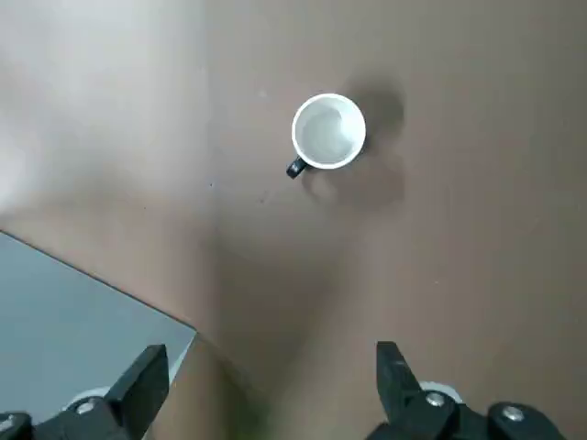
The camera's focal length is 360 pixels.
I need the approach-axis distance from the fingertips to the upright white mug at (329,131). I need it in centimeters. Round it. 40
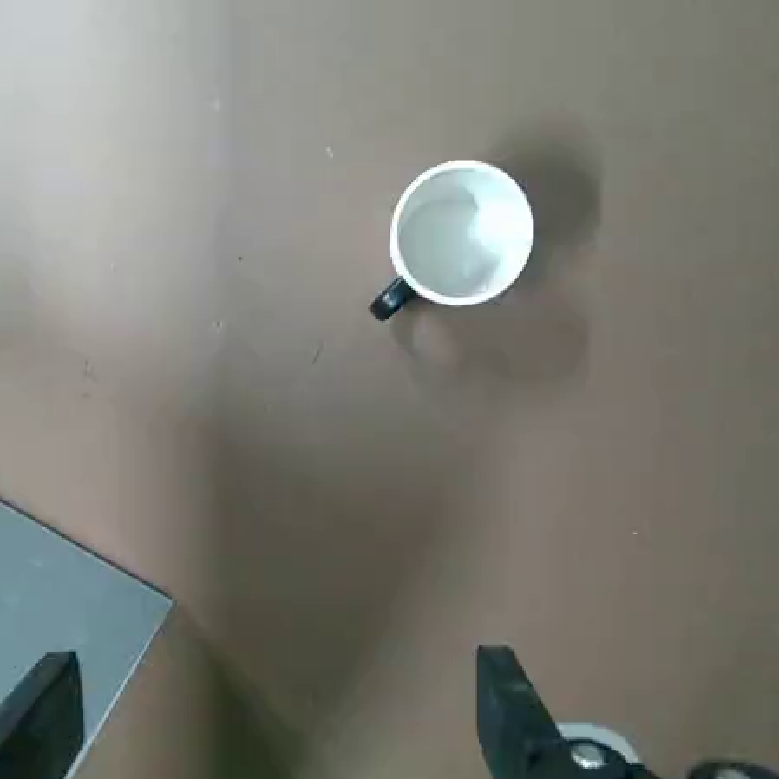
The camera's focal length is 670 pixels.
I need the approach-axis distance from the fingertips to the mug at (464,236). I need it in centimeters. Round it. 39
